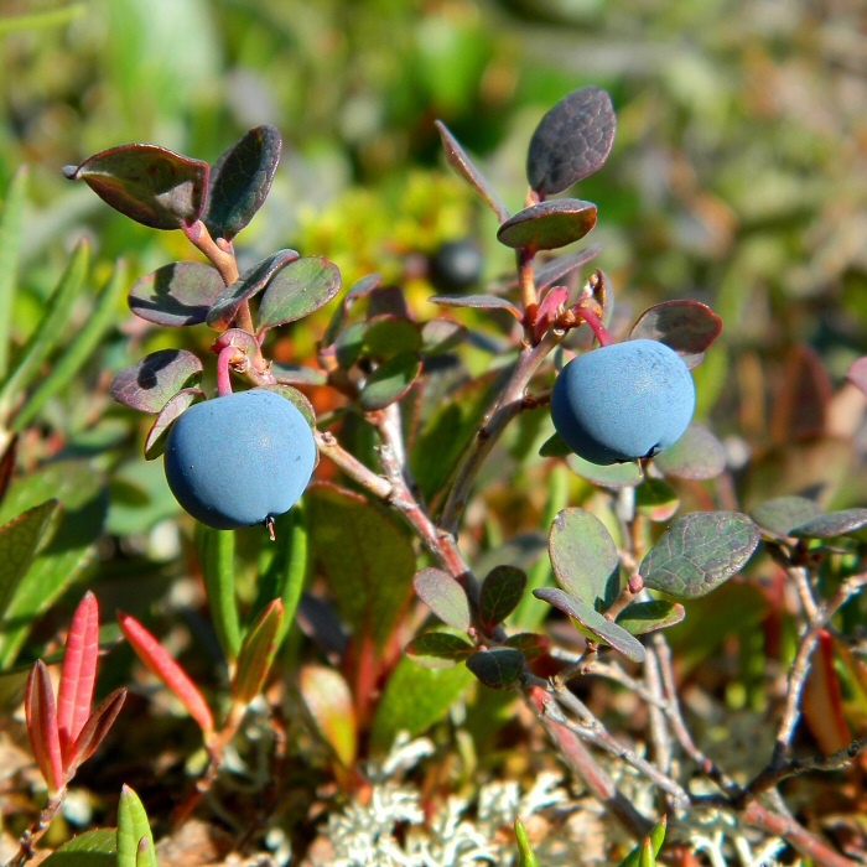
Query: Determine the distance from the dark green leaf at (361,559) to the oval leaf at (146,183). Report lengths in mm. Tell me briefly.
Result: I get 37 mm.
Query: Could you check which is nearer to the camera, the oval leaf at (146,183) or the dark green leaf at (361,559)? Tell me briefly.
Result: The oval leaf is in front.
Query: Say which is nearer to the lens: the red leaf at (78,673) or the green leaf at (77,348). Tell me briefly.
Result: Closer: the red leaf
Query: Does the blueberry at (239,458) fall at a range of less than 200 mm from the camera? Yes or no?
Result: Yes.
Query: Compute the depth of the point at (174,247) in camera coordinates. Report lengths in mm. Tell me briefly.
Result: It's 182 mm away.
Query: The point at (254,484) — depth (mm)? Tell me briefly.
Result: I'd estimate 94 mm.
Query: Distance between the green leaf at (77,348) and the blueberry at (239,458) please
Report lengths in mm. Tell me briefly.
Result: That's roughly 47 mm.
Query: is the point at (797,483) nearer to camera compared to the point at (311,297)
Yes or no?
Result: No.
